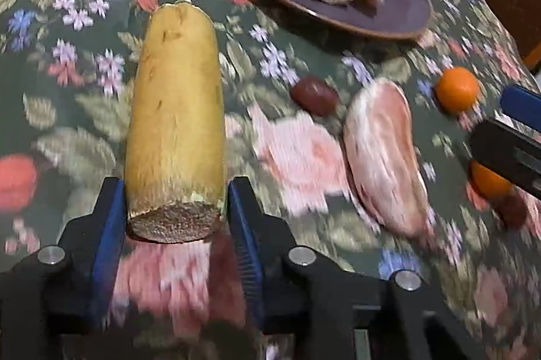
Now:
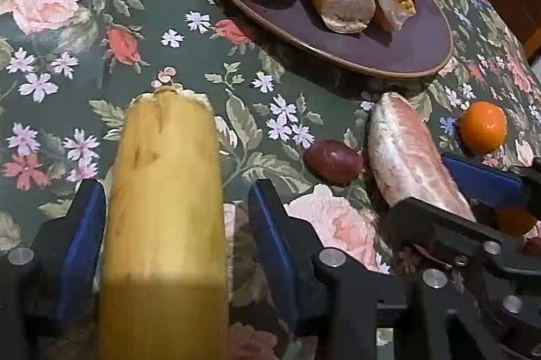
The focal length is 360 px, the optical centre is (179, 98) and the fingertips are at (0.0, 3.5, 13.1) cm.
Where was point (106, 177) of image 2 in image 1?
[129, 82]
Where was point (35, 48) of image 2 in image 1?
out of view
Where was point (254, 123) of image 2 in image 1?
[249, 61]
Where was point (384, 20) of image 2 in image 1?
out of view
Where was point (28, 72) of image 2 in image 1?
[70, 9]
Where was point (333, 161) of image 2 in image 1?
[314, 94]
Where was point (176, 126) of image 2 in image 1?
[192, 23]
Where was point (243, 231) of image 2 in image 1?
[236, 136]
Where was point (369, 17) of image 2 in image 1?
out of view
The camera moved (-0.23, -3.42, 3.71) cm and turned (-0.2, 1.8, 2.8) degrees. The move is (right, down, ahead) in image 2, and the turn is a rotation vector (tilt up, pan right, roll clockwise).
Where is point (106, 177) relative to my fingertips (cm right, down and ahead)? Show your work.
In image 1: (129, 82)
Lens distortion: small
Without the rotation = (129, 82) rotated by (0.2, -1.8, -2.8) degrees = (117, 83)
Disparity in y = 83 - 177 = -94 px
Pixels from centre = 83 - 98 = -15 px
Depth = (focal length × move down - pixels from centre × move ahead) / disparity = (360 × (-3.42) - (-15) × 3.71) / (-94) = (-1231.2 - (-55.65)) / (-94) = -1175.55 / (-94) = 12.5 cm
Right of the camera = (x - centre x) × depth / focal length = (106 - 179) × 12.5 / 360 = -2.5 cm
Down from the camera = (y - centre y) × depth / focal length = (177 - 98) × 12.5 / 360 = 2.7 cm
Offset = (right, down, depth) - fingertips = (-2.5, 2.7, 12.5) - (0.0, 3.5, 13.1) = (-2.5, -0.8, -0.6) cm
Between the fingers? maybe
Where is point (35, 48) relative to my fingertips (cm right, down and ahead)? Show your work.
In image 1: out of view, so can't triangulate
Depth ≈ 15.3 cm
Right of the camera ≈ -6.5 cm
Down from the camera ≈ -2.3 cm
Offset = (right, down, depth) - fingertips = (-6.5, -2.3, 15.3) - (0.0, 3.5, 13.1) = (-6.5, -5.8, 2.2) cm
Between the fingers? no
